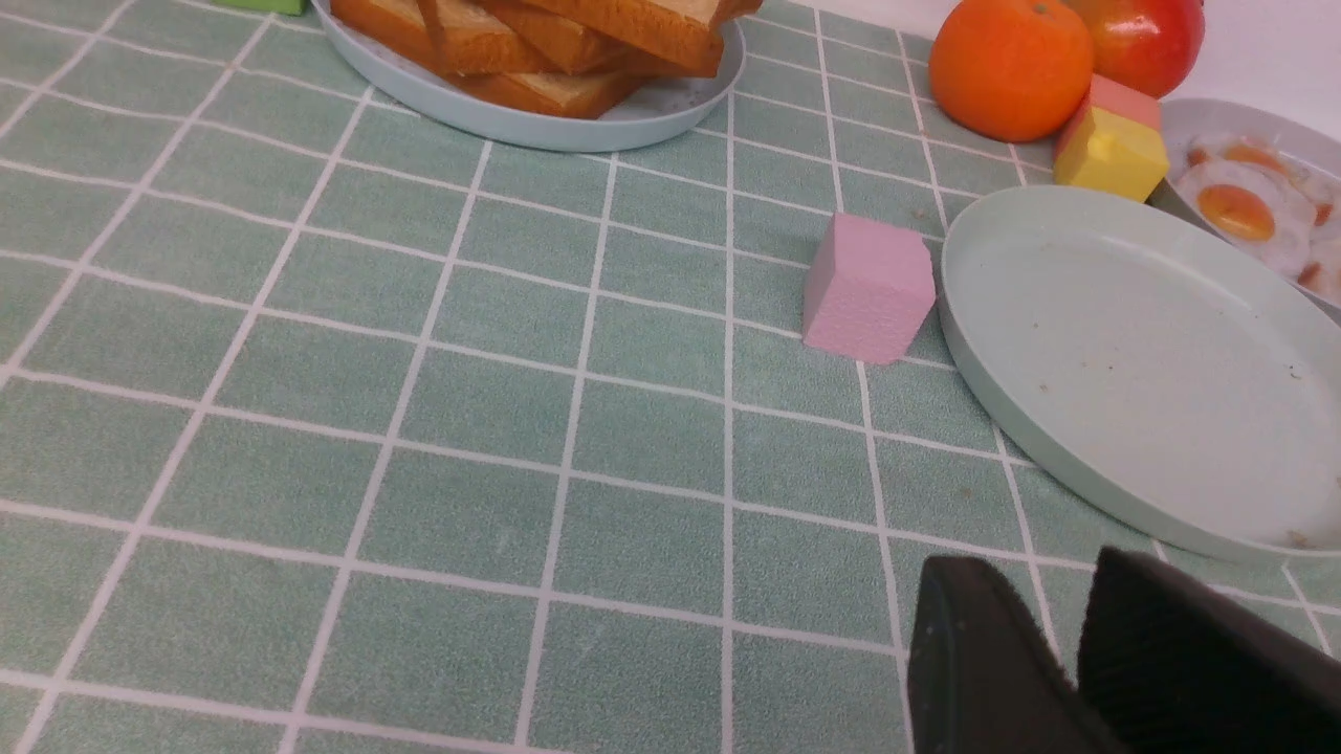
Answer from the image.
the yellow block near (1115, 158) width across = 4.3 centimetres
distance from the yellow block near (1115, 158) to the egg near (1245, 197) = 9.0 centimetres
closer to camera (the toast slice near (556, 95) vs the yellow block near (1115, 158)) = the toast slice
